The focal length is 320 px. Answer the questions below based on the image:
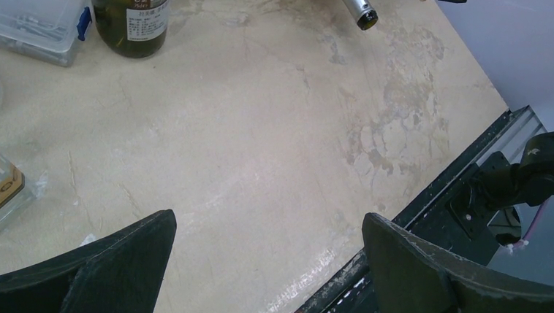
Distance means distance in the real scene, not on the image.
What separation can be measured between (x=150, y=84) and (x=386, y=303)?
0.349 metres

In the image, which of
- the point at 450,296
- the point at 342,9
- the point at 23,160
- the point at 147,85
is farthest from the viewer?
the point at 342,9

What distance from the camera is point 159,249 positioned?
12.8cm

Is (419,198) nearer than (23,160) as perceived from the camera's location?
No

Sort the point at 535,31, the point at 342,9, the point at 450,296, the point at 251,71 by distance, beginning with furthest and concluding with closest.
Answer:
the point at 535,31 → the point at 342,9 → the point at 251,71 → the point at 450,296

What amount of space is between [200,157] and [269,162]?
85mm

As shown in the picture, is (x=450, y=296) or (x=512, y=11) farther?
(x=512, y=11)

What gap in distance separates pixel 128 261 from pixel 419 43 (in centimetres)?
65.2

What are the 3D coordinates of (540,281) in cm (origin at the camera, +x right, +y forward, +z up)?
(44.2, 50.8, -21.0)

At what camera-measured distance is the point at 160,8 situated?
31.6cm

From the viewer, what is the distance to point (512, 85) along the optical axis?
684mm

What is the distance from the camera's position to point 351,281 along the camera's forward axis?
38.6 cm

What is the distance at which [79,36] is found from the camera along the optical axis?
0.330 meters

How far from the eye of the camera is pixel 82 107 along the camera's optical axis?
0.335 m

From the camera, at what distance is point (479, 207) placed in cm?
50.2

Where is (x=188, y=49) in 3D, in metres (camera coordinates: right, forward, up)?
(-0.113, 0.407, 0.136)

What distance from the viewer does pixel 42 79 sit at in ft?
1.080

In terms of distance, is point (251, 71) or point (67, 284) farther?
point (251, 71)

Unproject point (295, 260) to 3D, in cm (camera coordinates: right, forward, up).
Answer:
(2.2, 36.9, -12.4)

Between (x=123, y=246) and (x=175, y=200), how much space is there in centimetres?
24.9

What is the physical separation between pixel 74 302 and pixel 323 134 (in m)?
0.392

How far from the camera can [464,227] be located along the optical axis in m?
0.478

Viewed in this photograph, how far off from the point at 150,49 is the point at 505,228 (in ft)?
1.966
